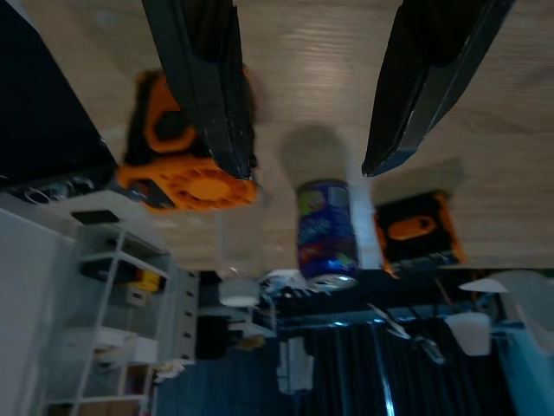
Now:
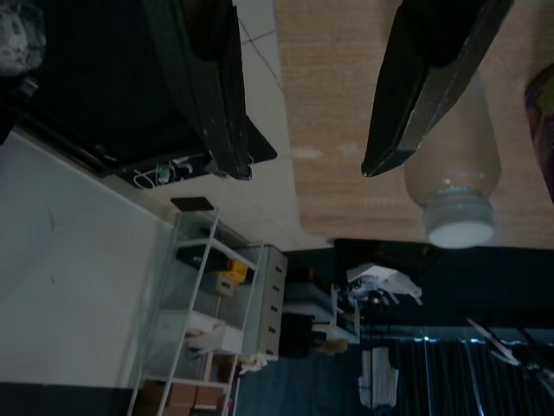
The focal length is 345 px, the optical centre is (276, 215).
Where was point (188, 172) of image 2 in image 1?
[88, 188]
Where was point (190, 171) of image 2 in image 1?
[90, 186]
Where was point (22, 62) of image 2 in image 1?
out of view
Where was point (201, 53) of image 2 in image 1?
on the gripper
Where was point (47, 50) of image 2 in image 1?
out of view
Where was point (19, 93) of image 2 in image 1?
out of view
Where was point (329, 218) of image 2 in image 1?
[196, 258]
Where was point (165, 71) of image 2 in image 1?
on the gripper
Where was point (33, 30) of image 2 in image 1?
out of view
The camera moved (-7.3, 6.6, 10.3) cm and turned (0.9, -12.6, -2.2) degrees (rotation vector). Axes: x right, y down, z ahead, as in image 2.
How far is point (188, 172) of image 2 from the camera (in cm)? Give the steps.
Same point in image 1: (88, 188)
Lens distortion: small
With the camera's turn undone = (88, 188) rotated by (-0.9, 12.6, 2.2) degrees = (178, 190)
Disparity in y = 190 - 172 = 18 px
Pixels from centre = 190 - 215 = -25 px
Depth = (focal length * move down - pixels from centre * move ahead) / disparity = (345 * 6.6 - (-25) * 10.3) / 18 = (2277 - (-257.5)) / 18 = 2534.5 / 18 = 140.8 cm
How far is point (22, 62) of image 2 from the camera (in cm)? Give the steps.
Same point in image 1: out of view, so can't triangulate
Depth by eye ~ 92.0 cm
